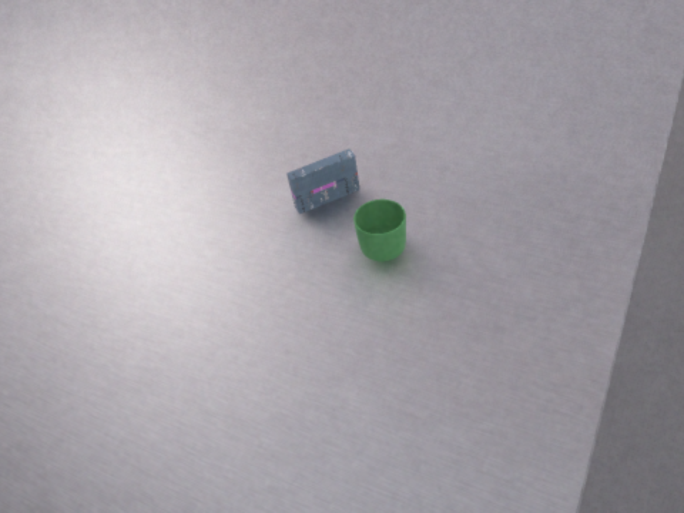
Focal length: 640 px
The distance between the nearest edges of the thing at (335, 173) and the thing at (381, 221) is 7.4 cm.
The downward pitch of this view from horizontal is 46 deg.
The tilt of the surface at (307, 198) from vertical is 0 deg.
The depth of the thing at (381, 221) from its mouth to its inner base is 3.8 cm.
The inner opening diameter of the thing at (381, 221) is 5.6 cm.
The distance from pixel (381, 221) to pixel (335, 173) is 8.7 cm.
